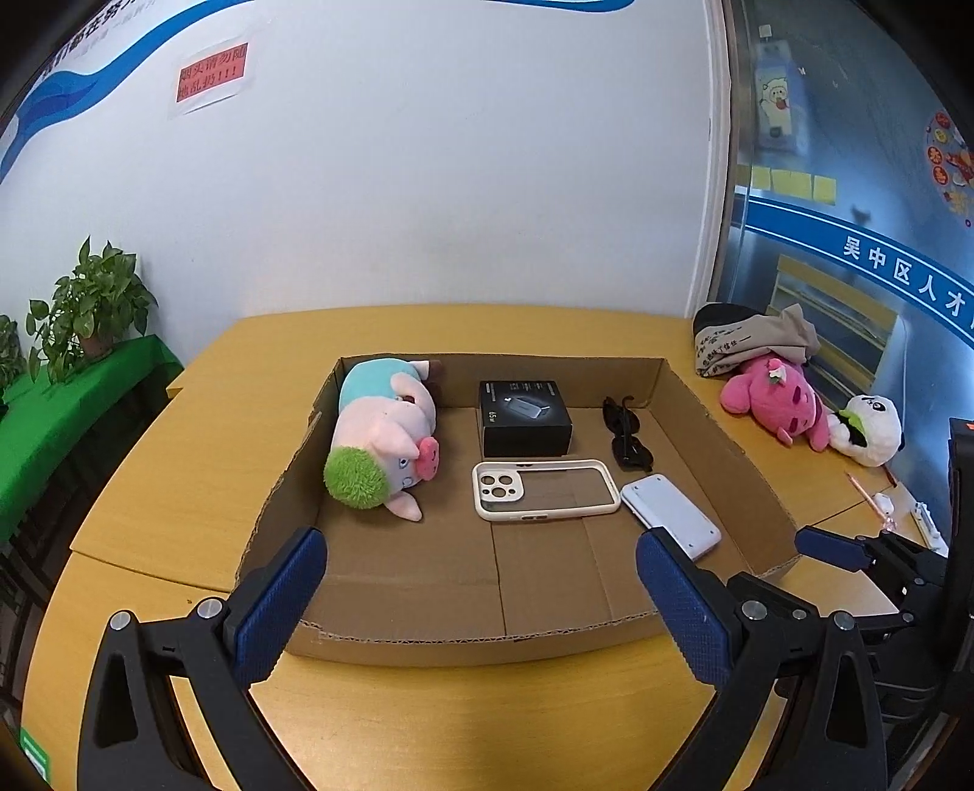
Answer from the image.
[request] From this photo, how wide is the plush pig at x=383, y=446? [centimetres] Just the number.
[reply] 9.7
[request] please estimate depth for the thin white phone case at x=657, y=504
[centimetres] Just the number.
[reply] 33.6
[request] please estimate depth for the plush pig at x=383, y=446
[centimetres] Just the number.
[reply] 30.5
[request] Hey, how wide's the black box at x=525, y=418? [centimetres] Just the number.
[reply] 10.2
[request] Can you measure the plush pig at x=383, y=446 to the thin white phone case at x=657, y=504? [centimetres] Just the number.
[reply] 26.6
